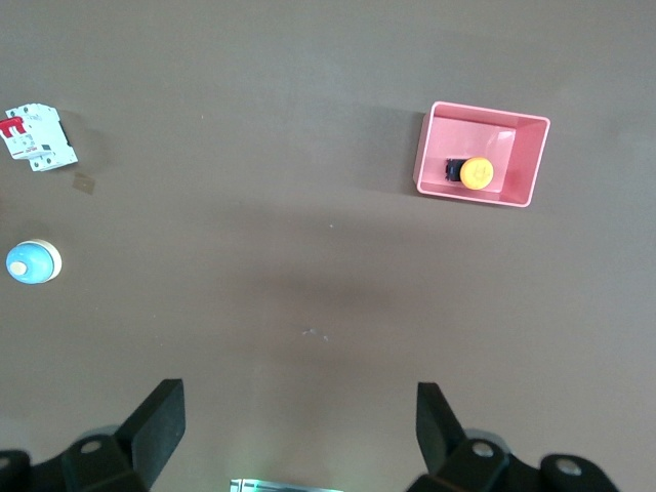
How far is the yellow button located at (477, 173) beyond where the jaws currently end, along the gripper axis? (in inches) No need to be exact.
13 in
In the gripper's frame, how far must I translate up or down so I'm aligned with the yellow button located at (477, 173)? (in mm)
111 mm up
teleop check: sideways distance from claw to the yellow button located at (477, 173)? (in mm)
188 mm to the right
